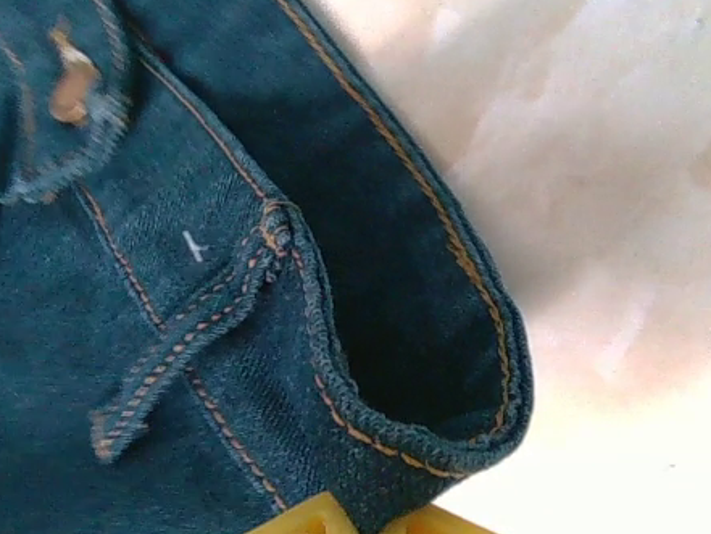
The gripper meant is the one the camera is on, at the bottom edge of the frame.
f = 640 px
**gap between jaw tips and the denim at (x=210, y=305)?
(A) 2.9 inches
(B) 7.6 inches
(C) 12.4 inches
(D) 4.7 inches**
(A)

